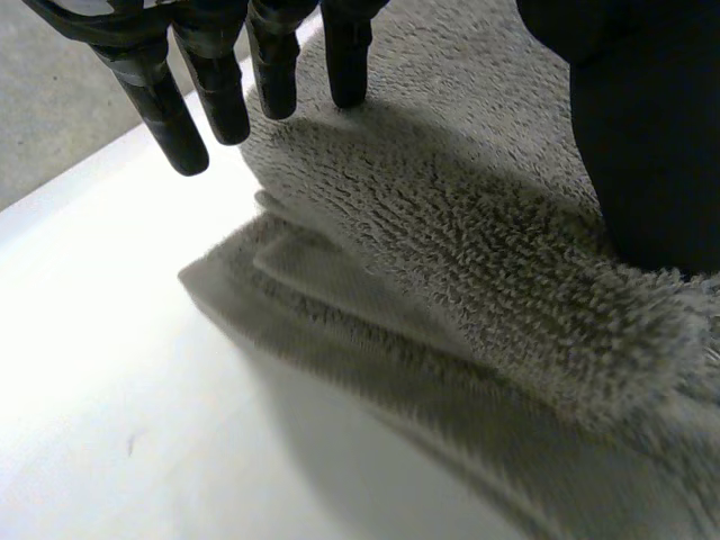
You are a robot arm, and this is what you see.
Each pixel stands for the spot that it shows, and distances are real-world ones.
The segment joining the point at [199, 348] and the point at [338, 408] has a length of 0.076 metres.
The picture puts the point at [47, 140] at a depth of 0.530 metres.
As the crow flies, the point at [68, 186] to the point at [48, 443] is 0.401 metres.
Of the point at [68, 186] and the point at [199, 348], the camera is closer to the point at [199, 348].
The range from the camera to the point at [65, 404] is 0.190 metres.
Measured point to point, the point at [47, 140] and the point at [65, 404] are 0.477 metres apart.
